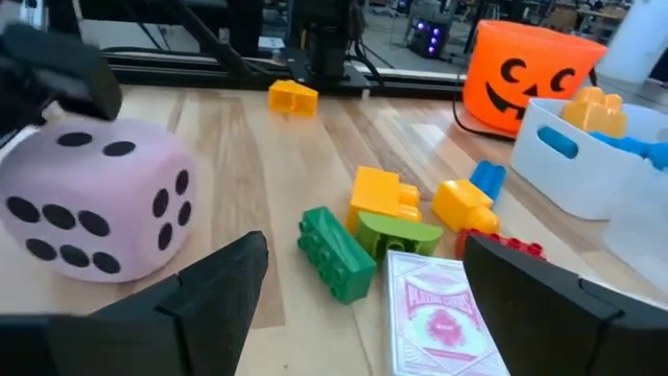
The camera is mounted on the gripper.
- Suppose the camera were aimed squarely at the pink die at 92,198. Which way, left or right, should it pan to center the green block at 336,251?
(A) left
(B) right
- B
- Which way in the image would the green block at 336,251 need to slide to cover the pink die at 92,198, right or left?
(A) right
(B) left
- B
